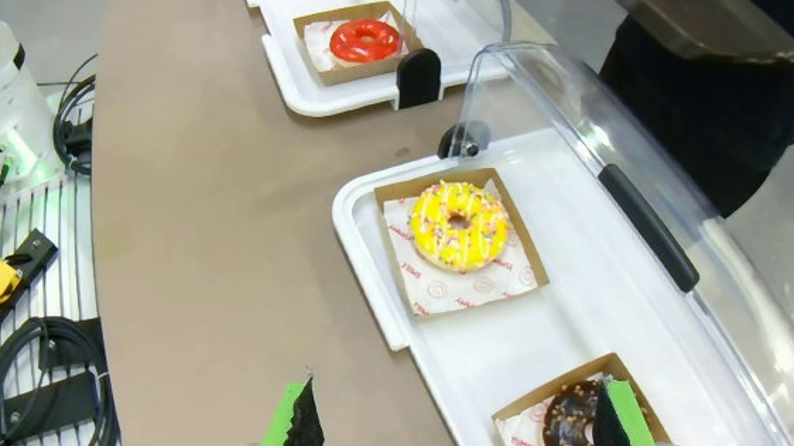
Now find how far the yellow donut located at column 459, row 225 is from the red-glazed donut located at column 362, row 41.
Approximately 30.0cm.
Estimate the yellow donut located at column 459, row 225's real width, not how big it looks in the image.
Approximately 9.2cm.
How far is the yellow donut located at column 459, row 225 from where the picture was taken?
Approximately 47.9cm.
Determine whether the dark chocolate donut located at column 572, row 408 or the red-glazed donut located at column 362, row 41 is closer to the camera.
The dark chocolate donut.
